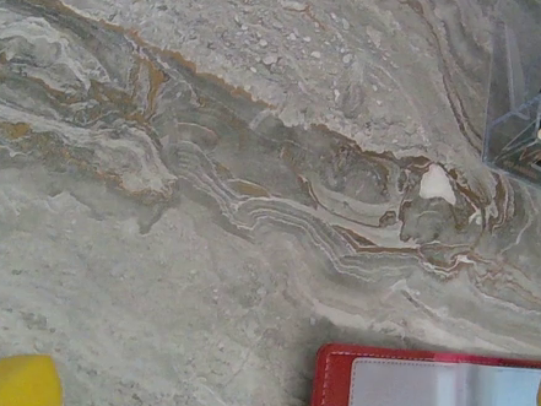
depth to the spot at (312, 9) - 8.3 inches
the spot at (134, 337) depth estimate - 6.4 inches
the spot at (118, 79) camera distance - 6.9 inches
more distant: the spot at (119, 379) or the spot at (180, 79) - The spot at (180, 79)
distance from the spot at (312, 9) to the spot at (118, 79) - 3.6 inches
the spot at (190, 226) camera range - 6.9 inches
